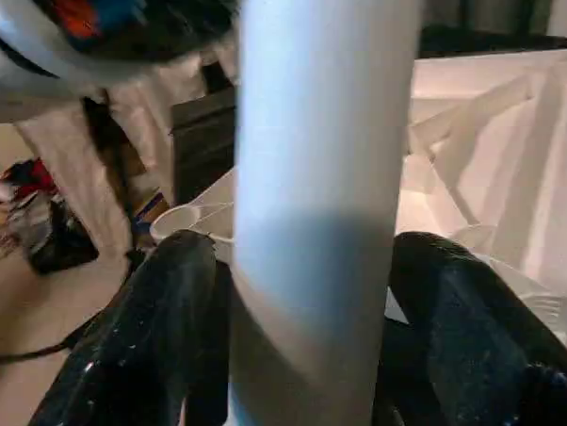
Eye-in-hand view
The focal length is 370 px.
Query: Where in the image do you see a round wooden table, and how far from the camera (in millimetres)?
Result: no round wooden table in view
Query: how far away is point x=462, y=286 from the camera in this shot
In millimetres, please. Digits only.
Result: 73
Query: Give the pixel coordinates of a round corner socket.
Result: x=180, y=221
